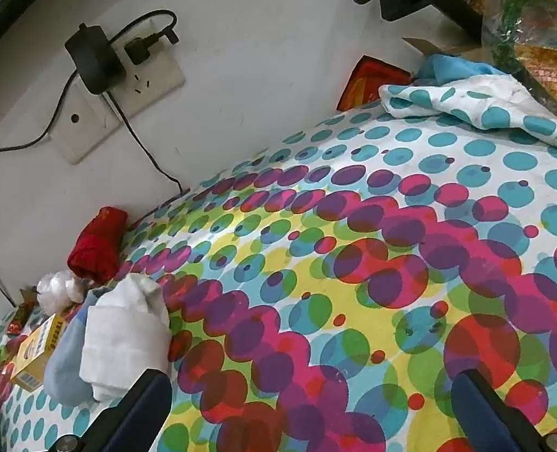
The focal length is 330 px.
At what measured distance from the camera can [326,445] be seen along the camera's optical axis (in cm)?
10.8

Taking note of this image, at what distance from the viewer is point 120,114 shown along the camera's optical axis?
1.056 feet

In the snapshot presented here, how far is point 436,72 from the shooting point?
0.955 feet

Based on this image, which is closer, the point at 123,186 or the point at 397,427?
the point at 397,427

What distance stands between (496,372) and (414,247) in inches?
3.24

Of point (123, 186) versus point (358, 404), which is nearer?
point (358, 404)

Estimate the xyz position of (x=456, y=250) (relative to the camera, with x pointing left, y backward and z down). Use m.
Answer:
(-0.089, -0.150, 0.010)

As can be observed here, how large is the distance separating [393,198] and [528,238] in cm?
9.1

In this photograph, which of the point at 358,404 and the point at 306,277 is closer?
the point at 358,404

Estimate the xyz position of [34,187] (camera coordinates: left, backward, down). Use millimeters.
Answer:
(321, -350, -63)

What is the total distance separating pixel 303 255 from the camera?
0.669 ft

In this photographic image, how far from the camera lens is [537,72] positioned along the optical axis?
0.561 ft

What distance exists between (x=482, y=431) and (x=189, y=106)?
368mm

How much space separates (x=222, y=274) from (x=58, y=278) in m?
0.24

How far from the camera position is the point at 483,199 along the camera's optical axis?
0.17 m

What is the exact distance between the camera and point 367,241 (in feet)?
0.61

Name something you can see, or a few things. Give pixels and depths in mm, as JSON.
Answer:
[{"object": "light blue sock", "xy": [67, 366], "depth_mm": 177}]

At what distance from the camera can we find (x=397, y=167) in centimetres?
23.0
